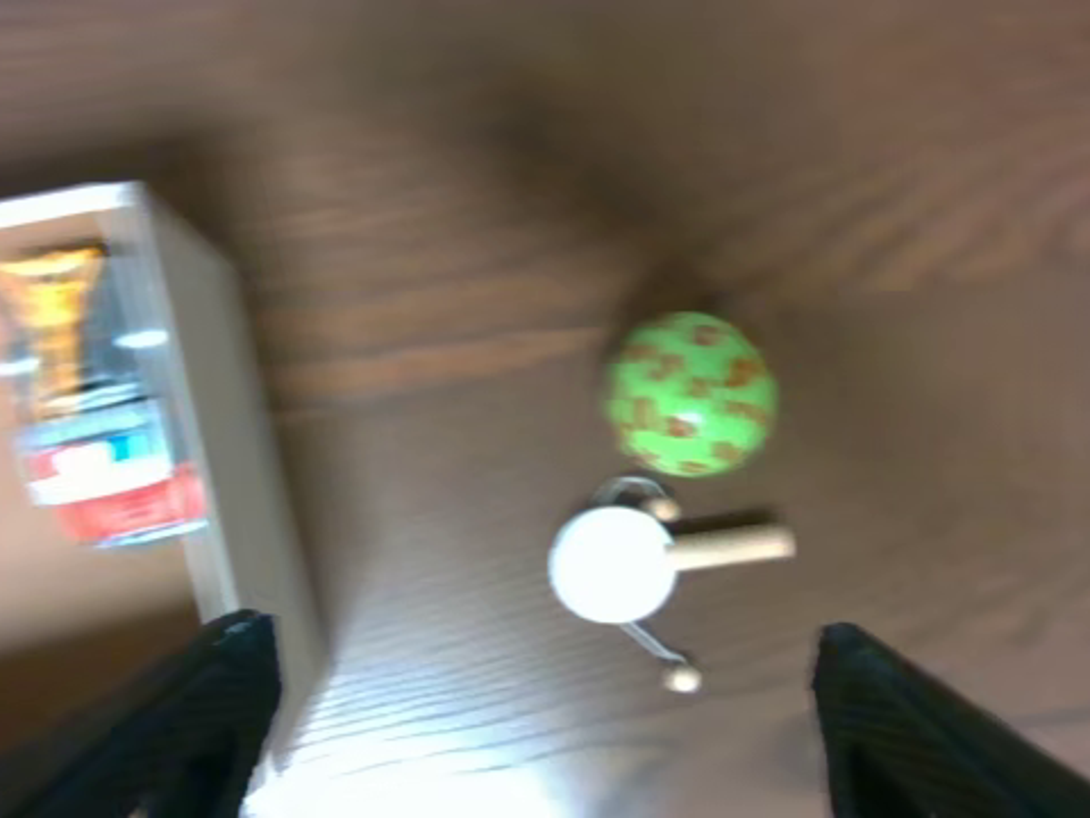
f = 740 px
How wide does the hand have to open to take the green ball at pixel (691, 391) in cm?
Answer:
6.7 centimetres
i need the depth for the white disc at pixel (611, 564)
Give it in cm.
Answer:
32.6 centimetres
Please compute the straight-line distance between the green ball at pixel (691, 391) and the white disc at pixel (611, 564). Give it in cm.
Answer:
9.5 centimetres
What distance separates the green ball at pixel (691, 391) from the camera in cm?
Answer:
27.3 centimetres
